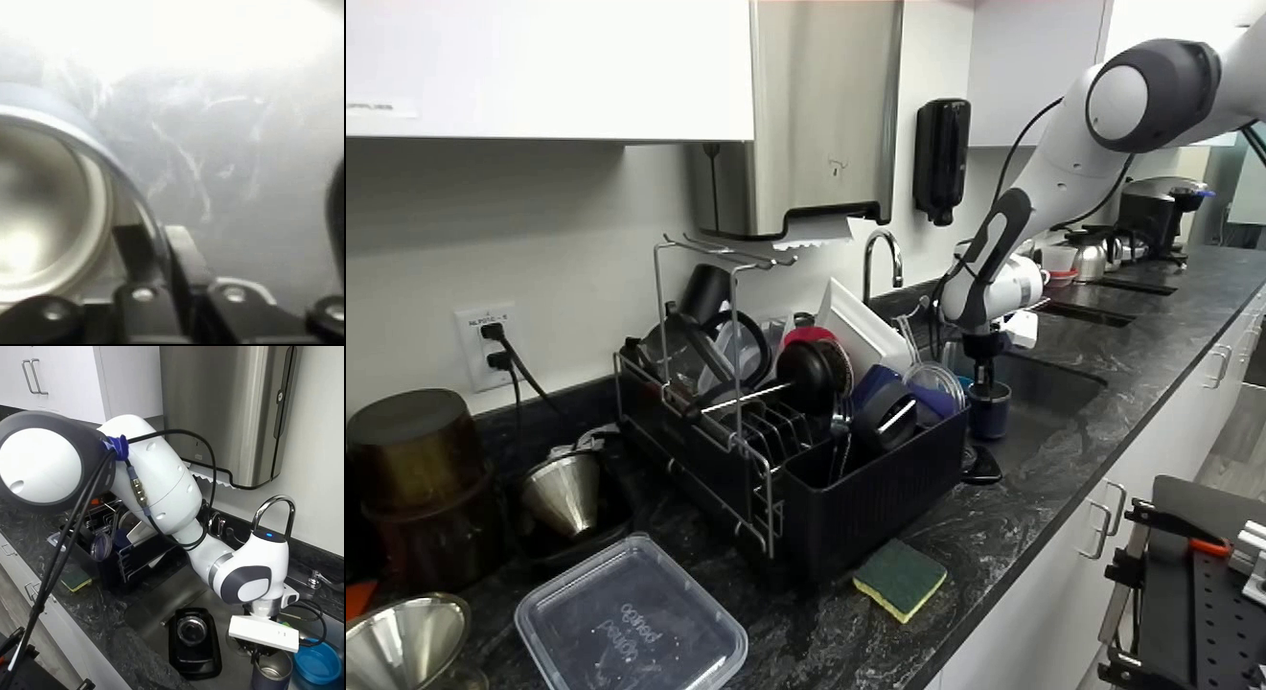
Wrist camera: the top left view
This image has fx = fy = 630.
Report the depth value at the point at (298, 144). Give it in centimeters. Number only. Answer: 25.2
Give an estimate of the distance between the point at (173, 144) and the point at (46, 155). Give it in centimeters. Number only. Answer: 5.0
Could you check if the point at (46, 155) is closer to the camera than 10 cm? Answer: no
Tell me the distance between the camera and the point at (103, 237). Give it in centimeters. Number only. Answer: 22.3
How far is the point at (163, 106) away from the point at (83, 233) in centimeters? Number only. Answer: 5.7
